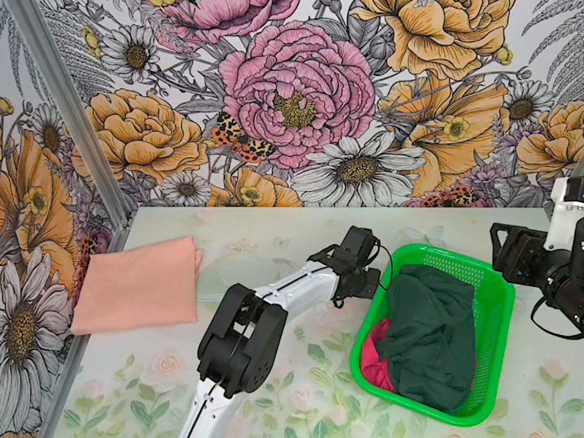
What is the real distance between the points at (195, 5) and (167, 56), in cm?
12.5
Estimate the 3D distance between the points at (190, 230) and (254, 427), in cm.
56.5
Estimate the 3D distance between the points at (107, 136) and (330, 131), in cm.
52.5
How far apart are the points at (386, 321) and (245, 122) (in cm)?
55.2
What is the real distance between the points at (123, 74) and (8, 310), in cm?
52.1
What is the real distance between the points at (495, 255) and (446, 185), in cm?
63.2
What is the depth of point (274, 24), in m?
0.904
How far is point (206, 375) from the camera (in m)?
0.643
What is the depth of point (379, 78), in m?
0.987
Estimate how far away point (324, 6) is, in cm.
87.8
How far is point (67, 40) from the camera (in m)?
0.920
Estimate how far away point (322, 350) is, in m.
0.983
